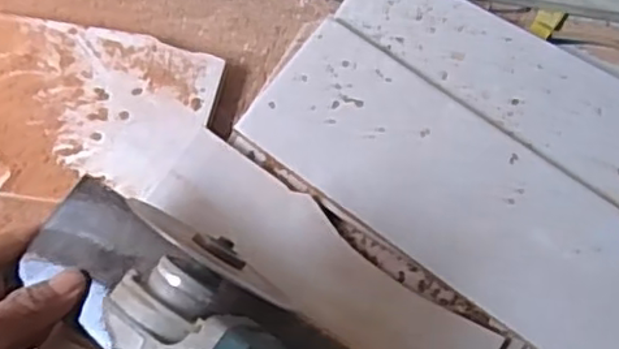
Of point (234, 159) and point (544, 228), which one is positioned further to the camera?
point (234, 159)

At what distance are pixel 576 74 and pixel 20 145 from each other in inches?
15.38

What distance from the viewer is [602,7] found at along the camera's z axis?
489 mm

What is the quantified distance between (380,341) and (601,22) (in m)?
0.277

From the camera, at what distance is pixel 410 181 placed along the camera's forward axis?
1.550ft

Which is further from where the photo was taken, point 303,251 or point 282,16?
point 282,16

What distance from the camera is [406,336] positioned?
1.517ft

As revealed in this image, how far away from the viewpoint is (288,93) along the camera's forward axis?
0.508 metres

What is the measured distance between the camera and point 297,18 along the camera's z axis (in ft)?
1.836

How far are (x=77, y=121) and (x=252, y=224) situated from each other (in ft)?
0.507

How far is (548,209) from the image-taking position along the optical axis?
17.61 inches

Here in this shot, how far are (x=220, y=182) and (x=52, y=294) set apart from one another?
0.406 ft

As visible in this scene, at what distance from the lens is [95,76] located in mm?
564

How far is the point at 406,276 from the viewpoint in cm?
48.2

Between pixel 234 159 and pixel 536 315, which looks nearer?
pixel 536 315

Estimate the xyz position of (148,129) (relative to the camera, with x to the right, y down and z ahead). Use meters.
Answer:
(-0.107, -0.032, 0.535)

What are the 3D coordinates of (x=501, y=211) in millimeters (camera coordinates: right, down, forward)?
(122, 24, 456)

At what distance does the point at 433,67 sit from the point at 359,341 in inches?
7.40

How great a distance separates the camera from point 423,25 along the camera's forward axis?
1.667 ft

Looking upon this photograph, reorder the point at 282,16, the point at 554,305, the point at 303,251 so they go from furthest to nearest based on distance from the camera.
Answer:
the point at 282,16, the point at 303,251, the point at 554,305

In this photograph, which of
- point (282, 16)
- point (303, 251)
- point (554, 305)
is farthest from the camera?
point (282, 16)

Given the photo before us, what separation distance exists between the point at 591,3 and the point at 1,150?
0.428 metres

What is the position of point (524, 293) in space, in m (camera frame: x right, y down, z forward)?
(0.134, 0.075, 0.445)
